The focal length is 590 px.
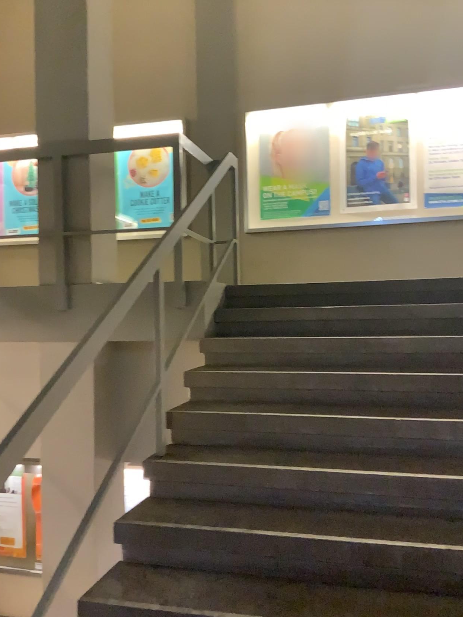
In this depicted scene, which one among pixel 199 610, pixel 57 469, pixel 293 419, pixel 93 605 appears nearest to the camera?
pixel 199 610

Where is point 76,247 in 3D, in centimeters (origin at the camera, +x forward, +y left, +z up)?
(374, 98, 39)

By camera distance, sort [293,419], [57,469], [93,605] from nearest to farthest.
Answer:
1. [93,605]
2. [293,419]
3. [57,469]

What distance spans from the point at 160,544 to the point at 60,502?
5.37 ft

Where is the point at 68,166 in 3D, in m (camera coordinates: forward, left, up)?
(3.73, 1.03, 0.90)

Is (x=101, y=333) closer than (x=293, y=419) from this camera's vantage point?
Yes

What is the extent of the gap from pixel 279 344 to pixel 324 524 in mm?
1276

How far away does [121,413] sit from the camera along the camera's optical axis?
389 cm

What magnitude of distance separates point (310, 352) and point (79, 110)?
6.98 feet

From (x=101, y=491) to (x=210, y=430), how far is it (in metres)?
1.40

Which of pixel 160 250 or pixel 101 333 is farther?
pixel 160 250

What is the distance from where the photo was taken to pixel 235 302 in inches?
150

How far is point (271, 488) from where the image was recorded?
2.44 meters

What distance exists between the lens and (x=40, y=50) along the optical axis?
12.1 ft

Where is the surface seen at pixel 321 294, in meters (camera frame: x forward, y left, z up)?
(3.82, -0.58, 0.09)

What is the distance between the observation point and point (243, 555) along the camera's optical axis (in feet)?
7.18

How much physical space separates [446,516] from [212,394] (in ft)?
4.20

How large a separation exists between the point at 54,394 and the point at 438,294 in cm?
260

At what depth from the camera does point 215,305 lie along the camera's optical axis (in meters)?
3.77

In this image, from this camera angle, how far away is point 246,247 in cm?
436

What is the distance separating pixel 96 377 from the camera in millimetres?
3886

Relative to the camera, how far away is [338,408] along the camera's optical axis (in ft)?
9.27
